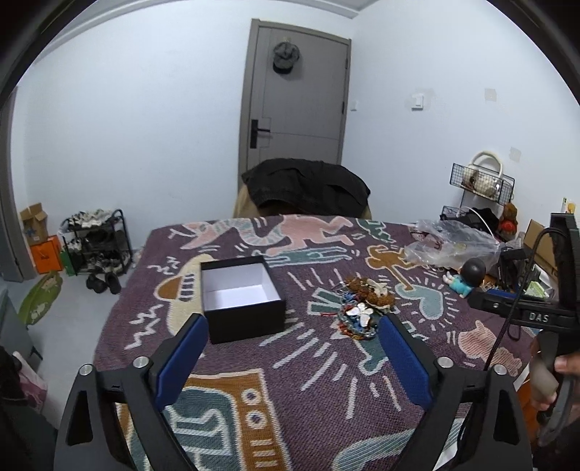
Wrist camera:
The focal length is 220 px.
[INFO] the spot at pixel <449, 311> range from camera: 13.3 inches.
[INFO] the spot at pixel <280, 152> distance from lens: 65.2 inches.
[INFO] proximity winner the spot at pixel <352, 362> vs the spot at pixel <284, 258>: The spot at pixel <352, 362>.
